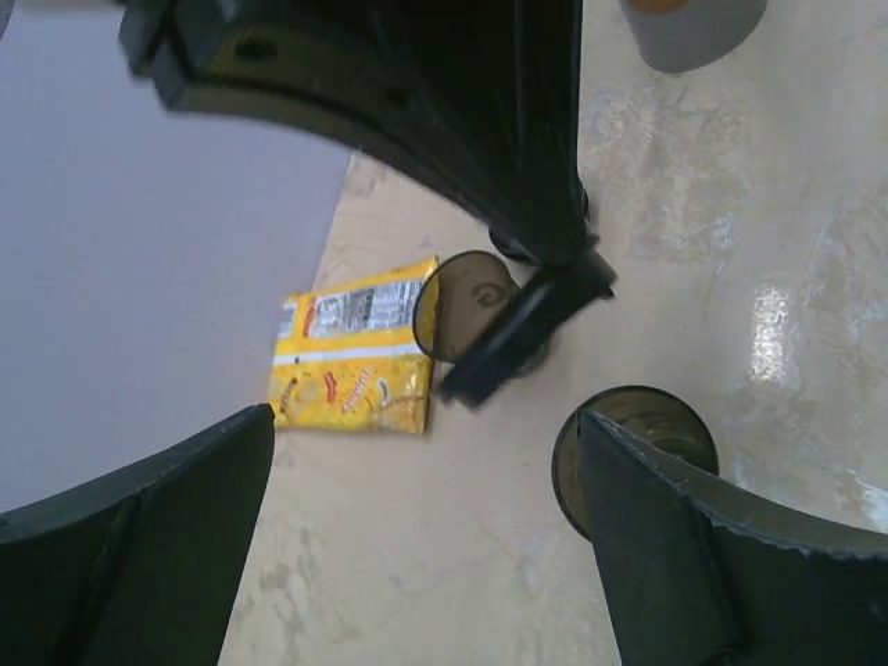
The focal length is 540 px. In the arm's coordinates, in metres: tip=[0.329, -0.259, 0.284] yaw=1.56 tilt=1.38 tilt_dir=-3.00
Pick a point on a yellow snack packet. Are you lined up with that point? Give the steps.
Yellow snack packet: at (347, 364)
Spot straight below the gripper: (703, 534)
Offset right in the image: about -0.296 m
Offset up in the image: about 0.187 m
Image right, in the arm's axes = (cos(yaw), sin(yaw)) = (cos(1.56), sin(1.56)) = (0.011, 1.000)
Image up, in the arm's axes = (-sin(yaw), cos(yaw)) = (-1.000, 0.011)
Move = offset right * image right + offset up * image up = -0.296 * (0.011, 1.000) + 0.187 * (-1.000, 0.011) = (-0.190, -0.294) m
Goal = tip + move = (0.329, -0.259) + (-0.190, -0.294) = (0.139, -0.553) m
Distance to move = sqrt((-0.190)^2 + (-0.294)^2) = 0.350 m
Lined up (within 0.02 m)? 0.350 >= 0.02, so no
